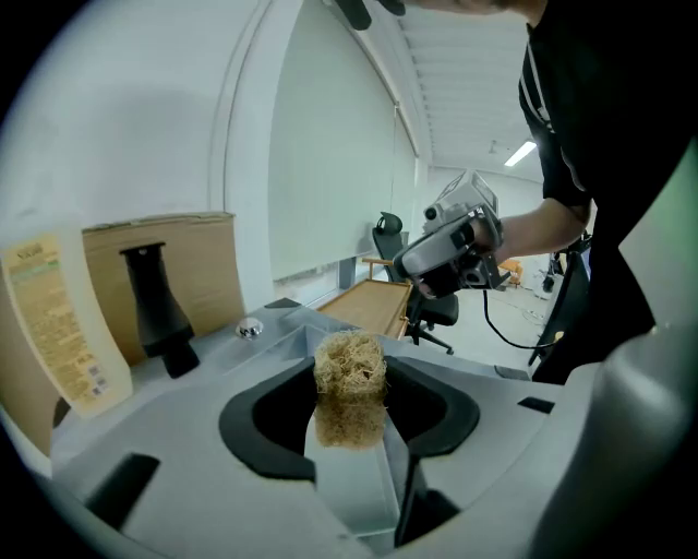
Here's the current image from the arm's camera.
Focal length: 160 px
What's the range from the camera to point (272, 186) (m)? 0.541 m
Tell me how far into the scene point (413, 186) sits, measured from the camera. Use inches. 111.8 in
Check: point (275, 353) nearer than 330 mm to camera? yes
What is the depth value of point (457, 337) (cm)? 149.9 cm
